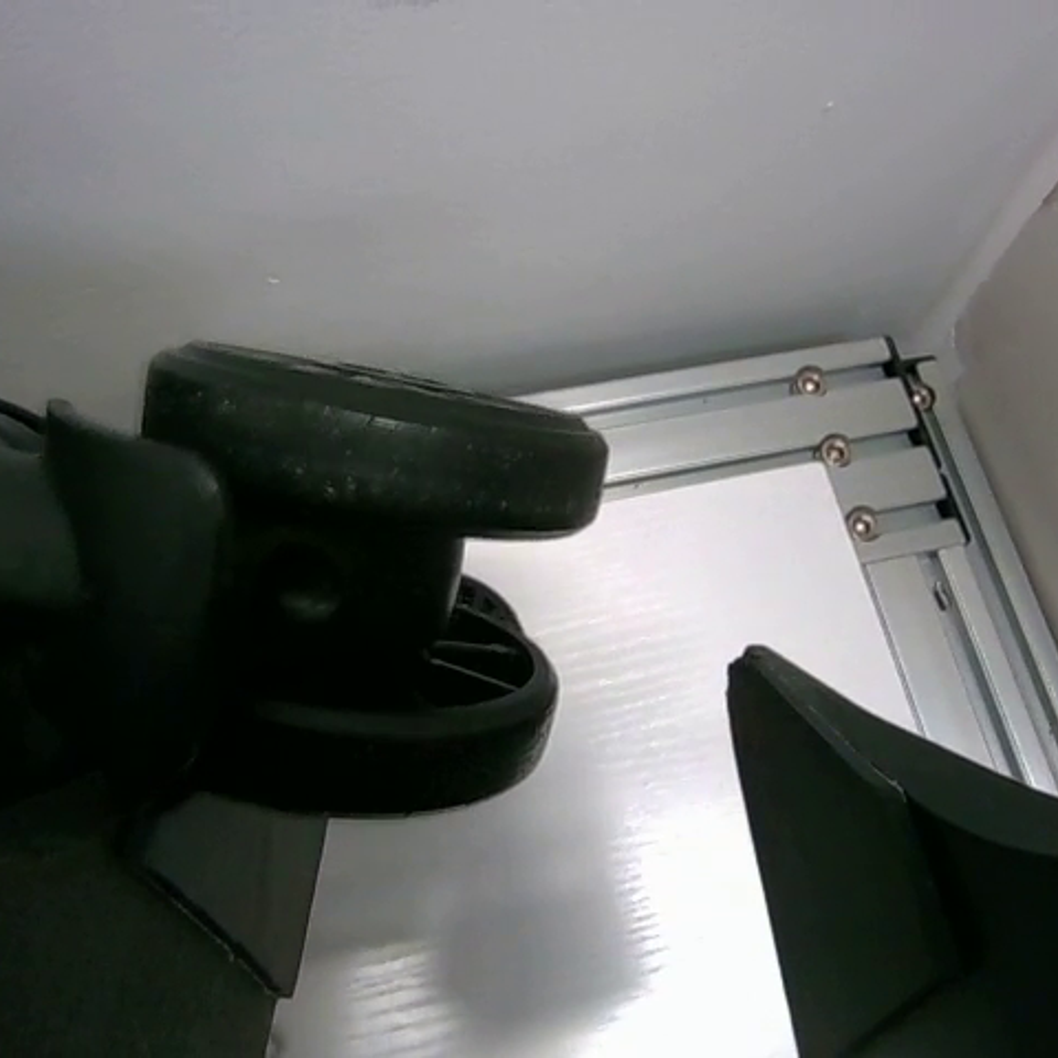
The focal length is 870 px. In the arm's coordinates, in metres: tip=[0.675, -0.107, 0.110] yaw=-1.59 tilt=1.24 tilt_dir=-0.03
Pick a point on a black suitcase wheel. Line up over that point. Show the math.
Black suitcase wheel: pixel (371, 444)
Spot straight below the gripper: (533, 675)
Error right in the picture ≈ -0.018 m
Error up in the picture ≈ 0.005 m
Picture right, in the arm's axes = (cos(yaw), sin(yaw)) = (cos(-1.59), sin(-1.59)) = (-0.019, -1.000)
Picture up, in the arm's axes = (-sin(yaw), cos(yaw)) = (1.000, -0.019)
Move = error right × picture right + error up × picture up = -0.018 × (-0.019, -1.000) + 0.005 × (1.000, -0.019) = (0.005, 0.018) m
New position = tip + move = (0.675, -0.107) + (0.005, 0.018) = (0.680, -0.089) m
Length of the move = √(0.005² + 0.018²) = 0.019 m
Already lined up (within 0.02 m)? 0.019 < 0.02, so yes
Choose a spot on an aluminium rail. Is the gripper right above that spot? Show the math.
Aluminium rail: pixel (867, 461)
Spot straight below the gripper: (533, 675)
Error right in the picture ≈ 0.131 m
Error up in the picture ≈ 0.118 m
Picture right, in the arm's axes = (cos(yaw), sin(yaw)) = (cos(-1.59), sin(-1.59)) = (-0.019, -1.000)
Picture up, in the arm's axes = (-sin(yaw), cos(yaw)) = (1.000, -0.019)
Move = error right × picture right + error up × picture up = 0.131 × (-0.019, -1.000) + 0.118 × (1.000, -0.019) = (0.116, -0.133) m
New position = tip + move = (0.675, -0.107) + (0.116, -0.133) = (0.791, -0.240) m
Length of the move = √(0.116² + (-0.133)²) = 0.176 m
Lined up (within 0.02 m)? 0.176 ≥ 0.02, so no
